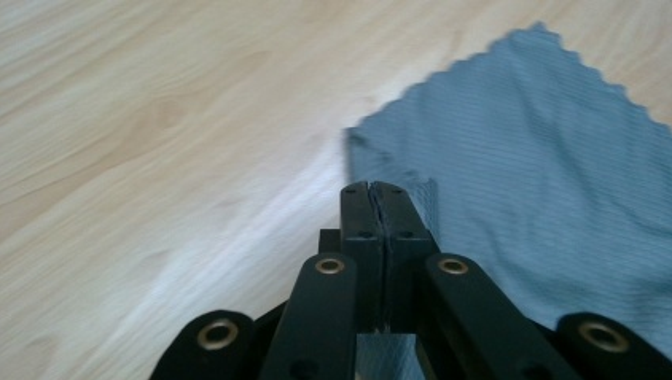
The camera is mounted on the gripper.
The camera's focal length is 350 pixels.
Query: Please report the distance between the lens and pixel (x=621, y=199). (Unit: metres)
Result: 0.15 metres, roughly.
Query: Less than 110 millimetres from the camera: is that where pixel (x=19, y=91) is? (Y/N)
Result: N.
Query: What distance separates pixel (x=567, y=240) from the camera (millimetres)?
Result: Close to 143 millimetres.
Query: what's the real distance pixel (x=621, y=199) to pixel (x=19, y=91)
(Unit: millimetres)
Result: Approximately 291 millimetres.
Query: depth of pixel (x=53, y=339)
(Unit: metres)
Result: Depth: 0.13 metres.
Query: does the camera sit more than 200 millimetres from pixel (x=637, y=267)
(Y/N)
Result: N.
